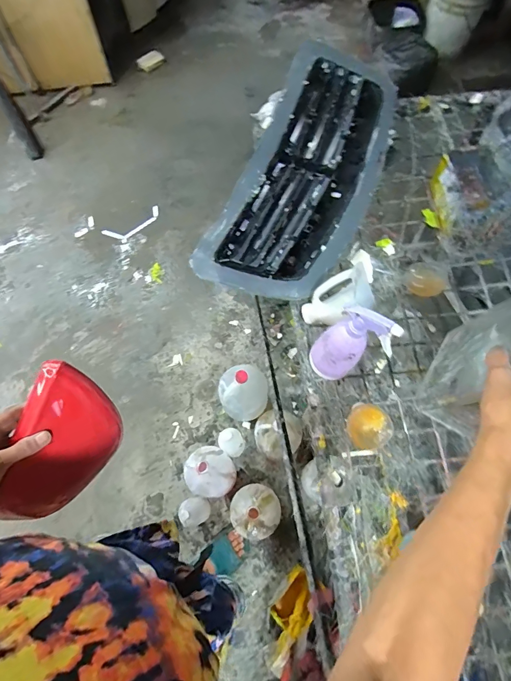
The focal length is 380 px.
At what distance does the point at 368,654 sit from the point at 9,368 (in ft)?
5.280

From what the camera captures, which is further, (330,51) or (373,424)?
(330,51)

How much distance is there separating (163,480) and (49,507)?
84.7 centimetres

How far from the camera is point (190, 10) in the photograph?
221.4 cm

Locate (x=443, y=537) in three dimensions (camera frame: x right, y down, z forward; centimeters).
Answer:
(15.9, 16.7, 32.3)

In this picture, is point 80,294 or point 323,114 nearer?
point 323,114

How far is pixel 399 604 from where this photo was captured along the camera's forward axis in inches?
12.01

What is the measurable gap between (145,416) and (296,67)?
3.887 ft

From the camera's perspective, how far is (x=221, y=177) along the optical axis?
1.868 metres

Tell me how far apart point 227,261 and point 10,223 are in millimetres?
1500

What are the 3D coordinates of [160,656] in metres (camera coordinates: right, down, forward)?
(-0.072, 0.239, 0.288)

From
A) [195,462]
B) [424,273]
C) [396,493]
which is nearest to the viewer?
[396,493]

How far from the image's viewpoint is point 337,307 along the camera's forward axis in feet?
2.400

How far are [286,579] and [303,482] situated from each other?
0.300 m

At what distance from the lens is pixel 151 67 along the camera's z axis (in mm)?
2176

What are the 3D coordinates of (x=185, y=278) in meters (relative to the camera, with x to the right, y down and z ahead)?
(-0.298, -0.265, 1.628)

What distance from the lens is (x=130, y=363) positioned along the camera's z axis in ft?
4.932

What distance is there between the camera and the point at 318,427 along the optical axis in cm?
68.6

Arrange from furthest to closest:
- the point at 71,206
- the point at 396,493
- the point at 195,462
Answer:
the point at 71,206
the point at 195,462
the point at 396,493

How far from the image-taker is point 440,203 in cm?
83.8

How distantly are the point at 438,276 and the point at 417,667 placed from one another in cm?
69.3

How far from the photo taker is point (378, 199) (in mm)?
842
